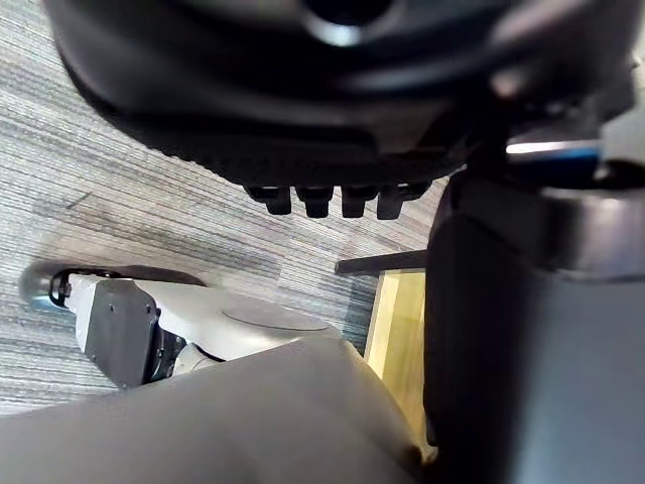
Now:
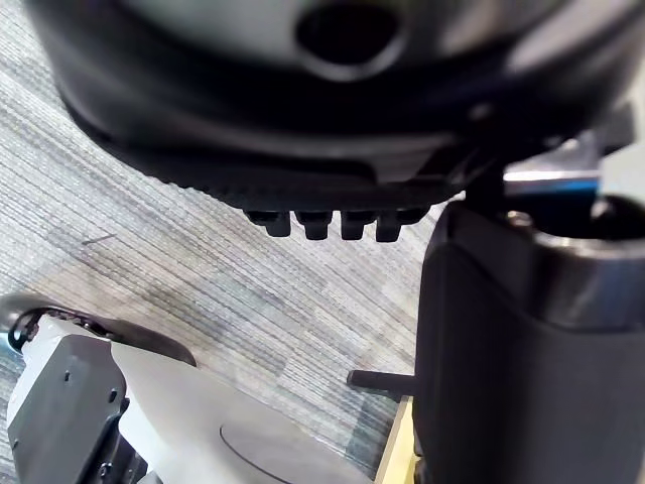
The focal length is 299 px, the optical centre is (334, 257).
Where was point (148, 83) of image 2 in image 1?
moved
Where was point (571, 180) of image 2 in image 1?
moved
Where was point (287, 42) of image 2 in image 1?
moved
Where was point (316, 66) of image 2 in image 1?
moved
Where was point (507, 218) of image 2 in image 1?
on the gripper
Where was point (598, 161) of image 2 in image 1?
moved
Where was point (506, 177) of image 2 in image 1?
moved
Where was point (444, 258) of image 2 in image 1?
on the gripper
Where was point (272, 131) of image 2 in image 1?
moved
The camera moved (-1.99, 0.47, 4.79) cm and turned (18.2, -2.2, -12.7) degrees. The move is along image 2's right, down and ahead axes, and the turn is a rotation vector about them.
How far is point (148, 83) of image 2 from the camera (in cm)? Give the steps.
Same point in image 1: it moved, so can't triangulate
Depth by eye ≈ 3.9 cm
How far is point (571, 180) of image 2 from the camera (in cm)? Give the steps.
Same point in image 1: it moved, so can't triangulate
Depth by eye ≈ 4.5 cm
